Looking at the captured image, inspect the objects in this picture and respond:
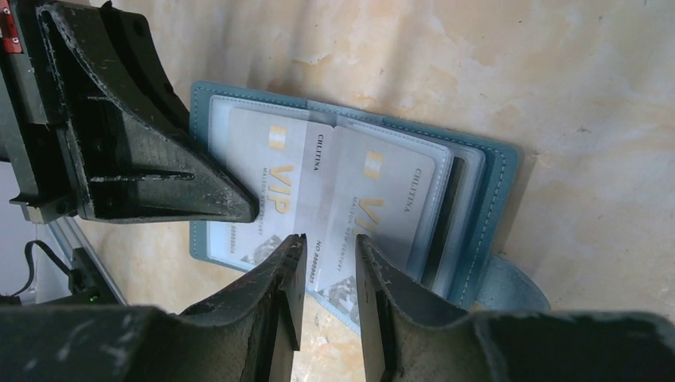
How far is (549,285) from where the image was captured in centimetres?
12.3

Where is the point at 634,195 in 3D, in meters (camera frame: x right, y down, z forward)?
(0.093, 0.001, 0.106)

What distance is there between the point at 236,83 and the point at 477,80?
0.495 feet

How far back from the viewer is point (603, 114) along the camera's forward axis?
0.11 m

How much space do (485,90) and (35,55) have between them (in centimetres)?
18.1

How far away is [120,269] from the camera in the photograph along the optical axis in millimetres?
382

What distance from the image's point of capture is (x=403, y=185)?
13.5 cm

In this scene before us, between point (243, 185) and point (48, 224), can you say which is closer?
point (243, 185)

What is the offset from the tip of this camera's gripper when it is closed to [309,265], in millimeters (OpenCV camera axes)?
(-11, 17, 28)

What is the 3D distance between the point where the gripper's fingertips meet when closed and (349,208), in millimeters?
17

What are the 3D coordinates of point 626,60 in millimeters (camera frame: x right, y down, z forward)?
(88, -41, 104)

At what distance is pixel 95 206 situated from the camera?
173mm

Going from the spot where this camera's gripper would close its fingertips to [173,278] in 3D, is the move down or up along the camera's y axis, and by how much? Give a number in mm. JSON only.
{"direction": "down", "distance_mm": 55}

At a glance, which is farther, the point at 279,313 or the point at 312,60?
the point at 312,60

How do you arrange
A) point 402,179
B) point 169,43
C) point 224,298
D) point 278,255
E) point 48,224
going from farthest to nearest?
point 48,224 → point 169,43 → point 402,179 → point 278,255 → point 224,298

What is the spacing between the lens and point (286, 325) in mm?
92

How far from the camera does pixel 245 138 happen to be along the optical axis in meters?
0.17

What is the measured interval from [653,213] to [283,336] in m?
0.12

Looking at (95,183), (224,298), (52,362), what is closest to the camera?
(52,362)

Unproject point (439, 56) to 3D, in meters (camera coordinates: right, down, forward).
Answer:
(0.041, -0.056, 0.139)

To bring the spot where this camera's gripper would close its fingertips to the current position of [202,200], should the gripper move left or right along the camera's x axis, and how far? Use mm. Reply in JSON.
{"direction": "left", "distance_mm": 66}

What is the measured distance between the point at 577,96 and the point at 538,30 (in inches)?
1.04

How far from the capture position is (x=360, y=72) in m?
0.16

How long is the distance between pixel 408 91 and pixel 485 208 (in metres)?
0.06

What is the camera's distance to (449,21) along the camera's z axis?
0.443ft

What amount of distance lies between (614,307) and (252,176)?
157 millimetres

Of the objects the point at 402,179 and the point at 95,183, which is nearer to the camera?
the point at 402,179
